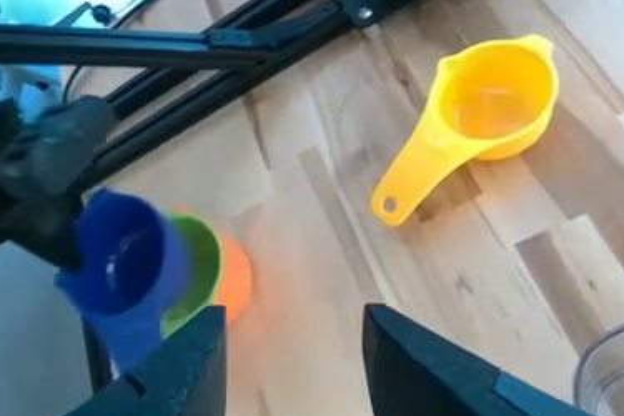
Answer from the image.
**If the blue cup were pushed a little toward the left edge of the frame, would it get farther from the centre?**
Yes.

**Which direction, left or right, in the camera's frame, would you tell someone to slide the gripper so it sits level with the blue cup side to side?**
Left.

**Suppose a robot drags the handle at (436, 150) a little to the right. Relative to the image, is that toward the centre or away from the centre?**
Away from the centre.

